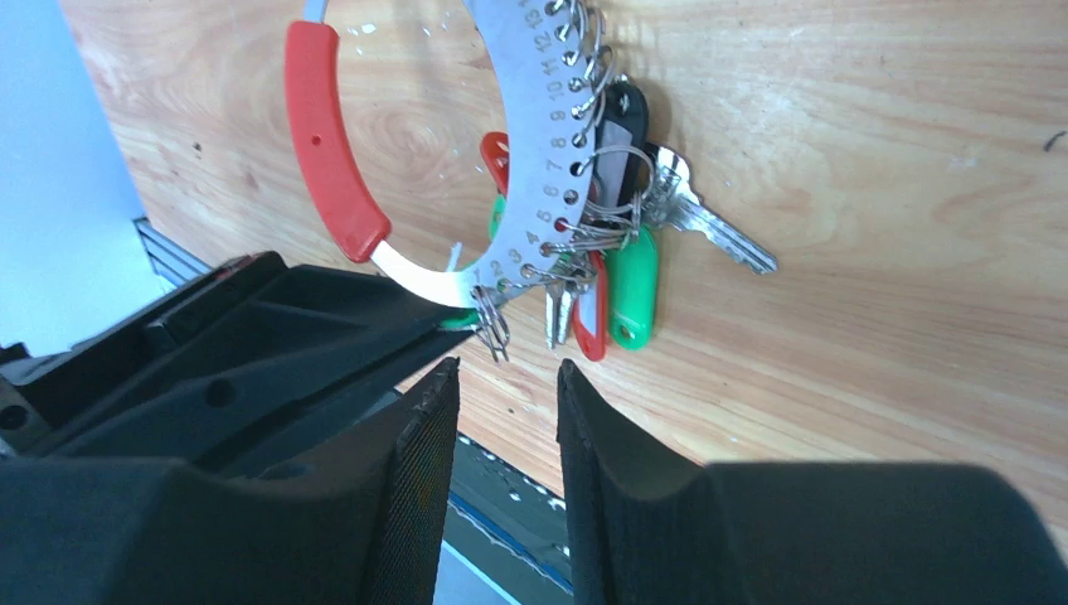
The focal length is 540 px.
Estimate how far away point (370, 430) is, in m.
0.094
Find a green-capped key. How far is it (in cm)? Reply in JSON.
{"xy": [632, 264], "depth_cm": 17.6}
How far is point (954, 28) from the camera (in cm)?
10.7
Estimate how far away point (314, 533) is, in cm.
4.9
